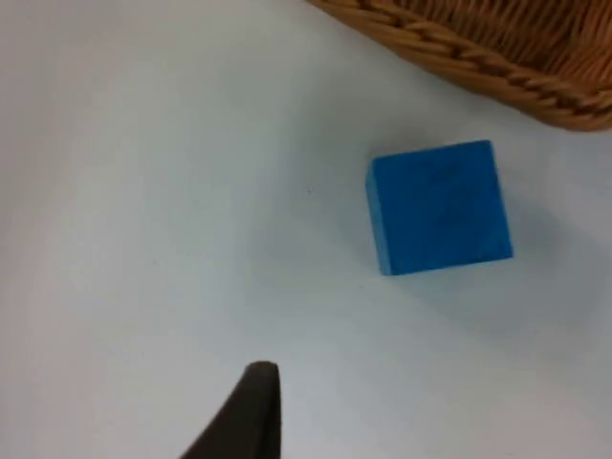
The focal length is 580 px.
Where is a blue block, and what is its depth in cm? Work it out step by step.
Location: (436, 203)
Endpoints: (428, 150), (447, 266)
Size in the image = sqrt((447 - 428)**2 + (266 - 150)**2) = 118 px
Actual size ~ 4.8 cm
Depth = focal length * actual size / size in the image = 580 * 4.8 / 118 = 23.6 cm
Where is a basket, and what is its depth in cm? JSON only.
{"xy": [534, 54], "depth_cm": 27.6}
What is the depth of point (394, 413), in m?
0.28
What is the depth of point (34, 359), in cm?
28.6
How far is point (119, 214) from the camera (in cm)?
29.0
